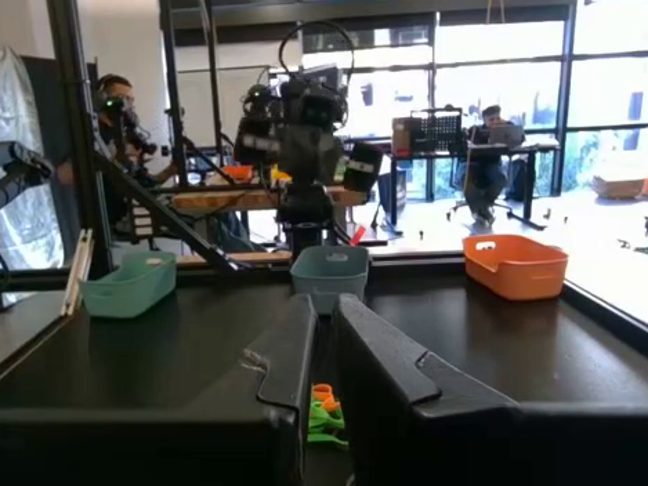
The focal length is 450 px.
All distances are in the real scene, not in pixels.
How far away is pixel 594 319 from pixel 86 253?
2.417ft

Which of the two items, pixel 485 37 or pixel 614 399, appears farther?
pixel 485 37

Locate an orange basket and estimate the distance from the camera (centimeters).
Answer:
[516, 265], 62.9 centimeters

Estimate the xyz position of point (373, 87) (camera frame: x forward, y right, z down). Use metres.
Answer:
(3.814, 0.404, -1.292)

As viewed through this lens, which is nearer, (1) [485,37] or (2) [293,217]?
(2) [293,217]

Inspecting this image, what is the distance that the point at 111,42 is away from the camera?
291.0 cm

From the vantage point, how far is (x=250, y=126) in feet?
1.834

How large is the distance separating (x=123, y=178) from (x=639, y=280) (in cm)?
340.7

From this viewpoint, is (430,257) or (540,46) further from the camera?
(540,46)

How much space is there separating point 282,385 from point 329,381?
0.414 meters

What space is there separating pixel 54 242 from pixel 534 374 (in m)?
1.801

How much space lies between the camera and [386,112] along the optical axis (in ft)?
12.684

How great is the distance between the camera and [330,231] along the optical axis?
0.763m

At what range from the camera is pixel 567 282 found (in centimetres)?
66.3

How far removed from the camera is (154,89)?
9.873 ft

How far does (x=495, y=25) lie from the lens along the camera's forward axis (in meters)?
3.778

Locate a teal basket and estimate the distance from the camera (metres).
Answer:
(130,287), 0.607 metres

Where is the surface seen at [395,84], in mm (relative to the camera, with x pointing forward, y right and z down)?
(3822, 587, -1314)

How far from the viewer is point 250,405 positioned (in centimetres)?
5.8
